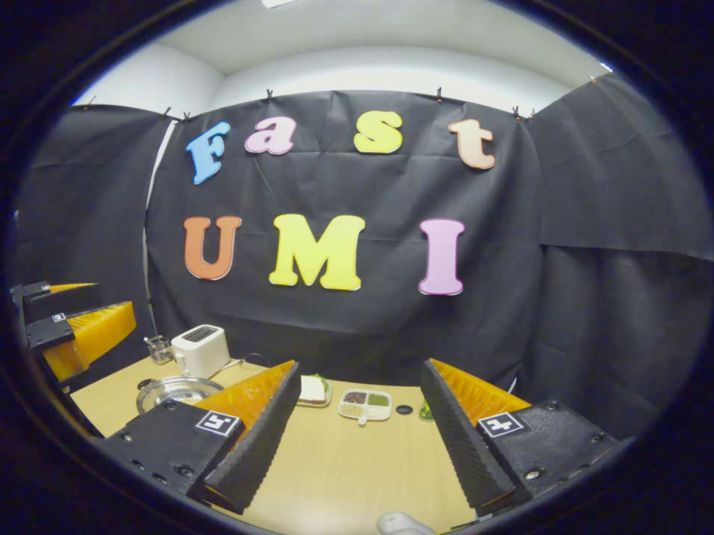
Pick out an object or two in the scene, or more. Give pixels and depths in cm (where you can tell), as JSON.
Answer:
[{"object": "sandwich plate", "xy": [312, 388], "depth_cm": 65.8}, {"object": "pot", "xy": [175, 390], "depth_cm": 44.3}, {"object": "wire utensil holder", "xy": [159, 348]}, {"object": "wooden table", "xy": [343, 468]}, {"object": "white toaster", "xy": [200, 351], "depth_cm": 62.9}, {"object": "compartment tray", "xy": [366, 403], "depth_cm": 62.7}]

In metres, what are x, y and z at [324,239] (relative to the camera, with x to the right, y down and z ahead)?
(-0.123, -0.121, 0.905)

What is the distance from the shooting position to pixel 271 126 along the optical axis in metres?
0.894

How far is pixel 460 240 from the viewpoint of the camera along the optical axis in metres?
0.840

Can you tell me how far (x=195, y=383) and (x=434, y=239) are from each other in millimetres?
967

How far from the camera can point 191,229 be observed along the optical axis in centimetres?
86.1

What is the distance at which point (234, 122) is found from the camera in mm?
860

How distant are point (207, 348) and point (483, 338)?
3.438 ft

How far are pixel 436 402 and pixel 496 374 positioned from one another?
1034 mm

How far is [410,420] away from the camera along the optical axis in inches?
21.79

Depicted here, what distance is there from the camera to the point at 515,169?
2.599ft

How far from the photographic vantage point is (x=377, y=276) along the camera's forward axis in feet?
2.886

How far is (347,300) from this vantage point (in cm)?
88.9

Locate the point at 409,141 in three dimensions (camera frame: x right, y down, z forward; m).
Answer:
(0.217, -0.602, 0.864)

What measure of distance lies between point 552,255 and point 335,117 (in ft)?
3.723

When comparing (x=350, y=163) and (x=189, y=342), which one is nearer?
(x=189, y=342)

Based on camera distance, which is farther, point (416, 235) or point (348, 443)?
point (416, 235)

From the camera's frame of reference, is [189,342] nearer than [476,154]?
Yes
